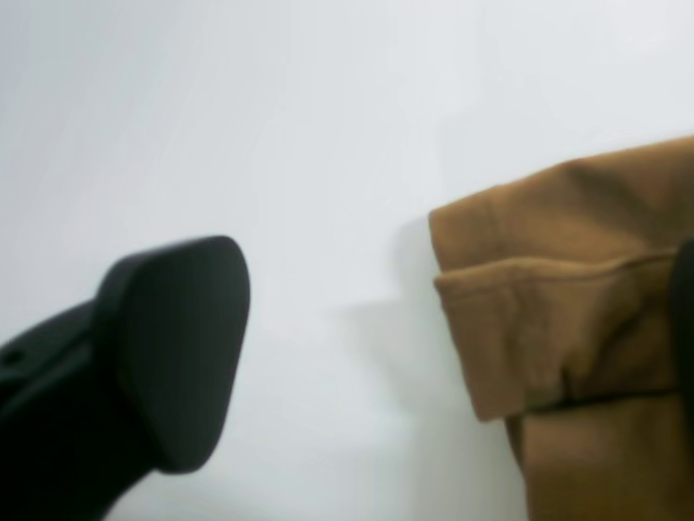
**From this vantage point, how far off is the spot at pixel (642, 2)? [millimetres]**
122 mm

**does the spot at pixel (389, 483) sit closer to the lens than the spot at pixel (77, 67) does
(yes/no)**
yes

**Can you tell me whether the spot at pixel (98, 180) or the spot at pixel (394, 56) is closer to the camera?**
the spot at pixel (394, 56)

